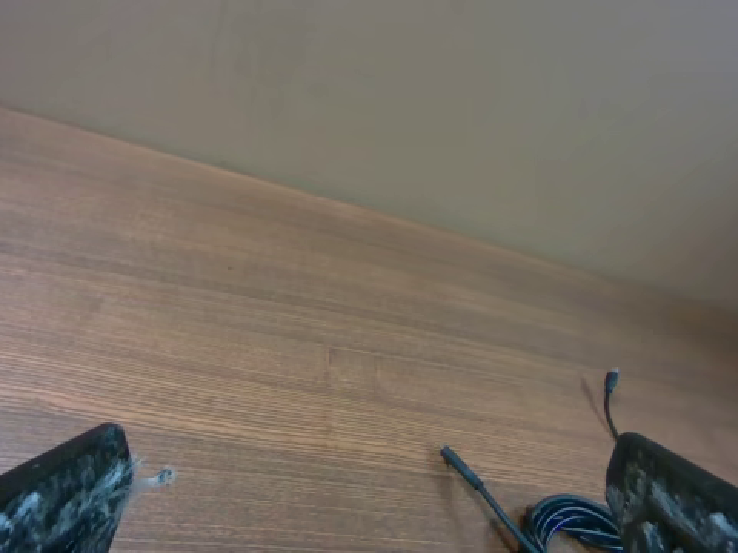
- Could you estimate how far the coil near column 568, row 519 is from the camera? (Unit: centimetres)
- 30.7 cm
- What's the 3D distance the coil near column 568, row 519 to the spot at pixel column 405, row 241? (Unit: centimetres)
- 35.4 cm
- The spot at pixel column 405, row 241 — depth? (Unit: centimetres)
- 59.3 cm
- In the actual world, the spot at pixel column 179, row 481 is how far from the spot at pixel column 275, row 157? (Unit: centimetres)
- 42.4 cm
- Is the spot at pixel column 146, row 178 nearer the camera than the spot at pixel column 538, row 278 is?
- yes
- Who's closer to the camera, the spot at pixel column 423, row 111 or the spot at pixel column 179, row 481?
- the spot at pixel column 179, row 481
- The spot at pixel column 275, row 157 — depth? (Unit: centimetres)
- 60.0 cm
